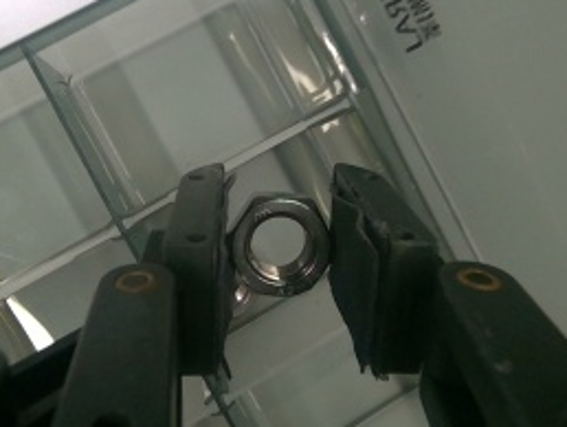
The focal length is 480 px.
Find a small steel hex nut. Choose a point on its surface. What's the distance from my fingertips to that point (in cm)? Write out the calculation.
Where the fingertips would meet: pixel (276, 199), depth: about 11.2 cm
Small steel hex nut: pixel (275, 280), depth: about 9.0 cm
Forward = object depth - fingertip depth = 9.0 - 11.2 = -2.2 cm
Right of the fingertips: about -0.2 cm
Down from the fingertips: about 1.4 cm
Total distance = sqrt(forward^2 + right^2 + down^2) = sqrt((-2.2)^2 + (-0.2)^2 + 1.4^2) = 2.6 cm
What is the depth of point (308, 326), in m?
0.157
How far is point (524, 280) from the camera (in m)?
0.158
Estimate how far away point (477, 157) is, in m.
0.153
